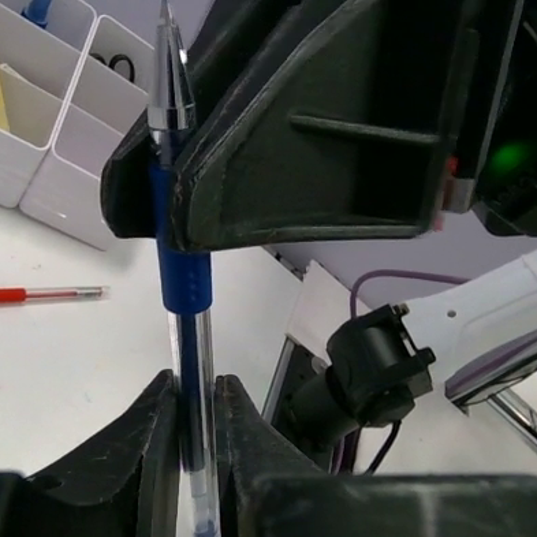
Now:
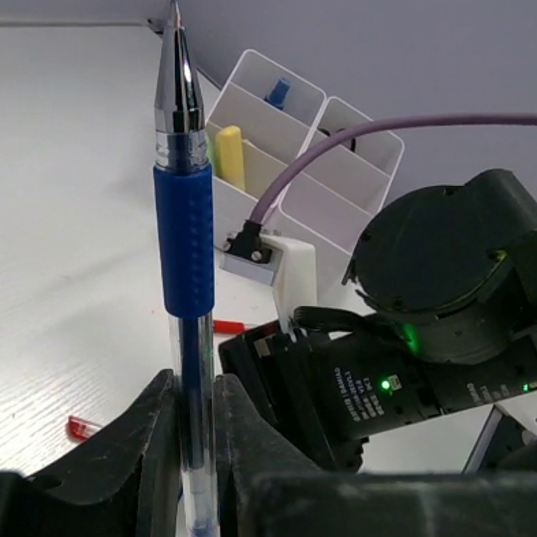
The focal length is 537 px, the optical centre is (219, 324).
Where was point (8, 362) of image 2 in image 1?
out of view
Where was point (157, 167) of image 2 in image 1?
moved
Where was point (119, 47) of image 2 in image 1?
out of view
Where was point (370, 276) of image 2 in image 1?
moved
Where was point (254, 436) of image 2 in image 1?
on the gripper
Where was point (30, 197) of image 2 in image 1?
out of view
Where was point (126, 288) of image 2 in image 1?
out of view
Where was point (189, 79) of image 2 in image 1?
moved
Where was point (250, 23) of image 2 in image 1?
out of view
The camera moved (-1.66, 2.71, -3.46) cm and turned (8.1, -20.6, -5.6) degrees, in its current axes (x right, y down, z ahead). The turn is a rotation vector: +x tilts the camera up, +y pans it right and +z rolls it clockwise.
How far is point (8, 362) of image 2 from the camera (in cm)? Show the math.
In image 1: out of view, so can't triangulate
Depth ≈ 36.2 cm
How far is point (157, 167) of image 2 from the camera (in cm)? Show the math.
In image 1: it moved, so can't triangulate
Depth ≈ 8.9 cm
